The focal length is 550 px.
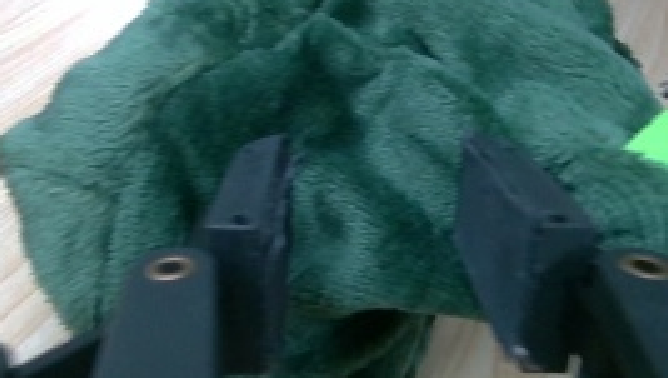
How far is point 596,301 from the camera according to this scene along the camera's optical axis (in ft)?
0.219

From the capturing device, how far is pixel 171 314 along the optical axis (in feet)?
0.199

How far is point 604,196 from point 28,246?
100 millimetres

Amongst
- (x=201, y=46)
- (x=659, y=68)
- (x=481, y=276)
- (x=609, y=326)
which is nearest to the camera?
(x=609, y=326)

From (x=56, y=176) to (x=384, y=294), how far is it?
0.222 feet

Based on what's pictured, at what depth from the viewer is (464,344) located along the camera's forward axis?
0.473ft

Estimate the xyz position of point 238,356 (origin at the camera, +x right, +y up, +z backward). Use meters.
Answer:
(-0.013, -0.023, -0.075)

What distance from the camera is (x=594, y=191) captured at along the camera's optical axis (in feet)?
0.280

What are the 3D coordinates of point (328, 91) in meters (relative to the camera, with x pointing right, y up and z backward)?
(-0.001, 0.021, -0.117)

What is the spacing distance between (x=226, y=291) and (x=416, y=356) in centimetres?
7.9

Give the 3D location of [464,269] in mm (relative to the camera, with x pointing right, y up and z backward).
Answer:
(23, -14, -96)

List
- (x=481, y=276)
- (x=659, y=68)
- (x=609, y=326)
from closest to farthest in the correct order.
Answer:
(x=609, y=326) < (x=481, y=276) < (x=659, y=68)

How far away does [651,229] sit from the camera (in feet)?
0.263

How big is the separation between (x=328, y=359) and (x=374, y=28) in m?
0.075

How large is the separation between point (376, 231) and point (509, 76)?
0.131 ft

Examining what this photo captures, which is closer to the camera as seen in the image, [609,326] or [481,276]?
[609,326]

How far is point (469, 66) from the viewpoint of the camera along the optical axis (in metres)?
0.109

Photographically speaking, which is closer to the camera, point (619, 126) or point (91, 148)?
point (619, 126)

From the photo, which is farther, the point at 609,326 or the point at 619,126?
the point at 619,126

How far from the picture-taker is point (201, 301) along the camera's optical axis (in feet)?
0.205

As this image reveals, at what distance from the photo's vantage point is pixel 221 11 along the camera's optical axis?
12.1cm

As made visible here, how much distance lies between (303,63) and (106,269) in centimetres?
5.7

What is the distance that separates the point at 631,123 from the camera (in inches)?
3.58
